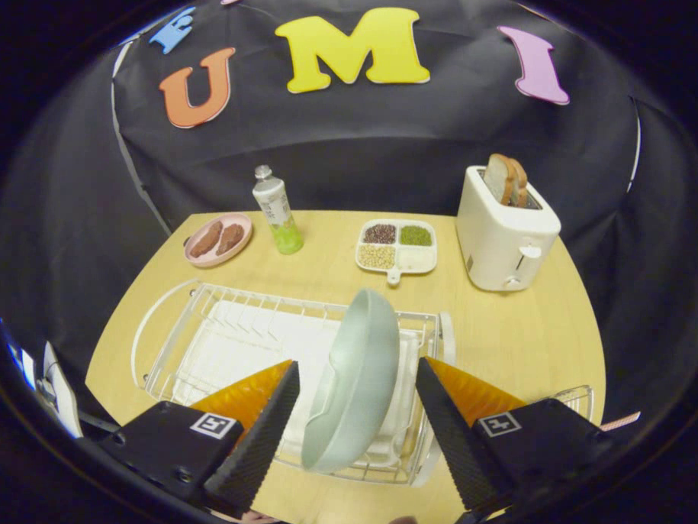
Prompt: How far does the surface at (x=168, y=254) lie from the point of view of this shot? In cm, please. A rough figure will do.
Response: The camera is 55 cm from the surface at (x=168, y=254).

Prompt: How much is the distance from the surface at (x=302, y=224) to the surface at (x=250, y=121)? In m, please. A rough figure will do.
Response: Looks like 0.37 m.

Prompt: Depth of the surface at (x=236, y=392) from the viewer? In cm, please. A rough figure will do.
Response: About 9 cm.

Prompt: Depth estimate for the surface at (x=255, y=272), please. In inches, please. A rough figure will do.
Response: It's 18 in away.

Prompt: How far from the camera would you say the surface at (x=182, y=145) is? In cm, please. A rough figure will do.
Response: 56 cm from the camera.

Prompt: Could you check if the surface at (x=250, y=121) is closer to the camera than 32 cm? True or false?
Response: false

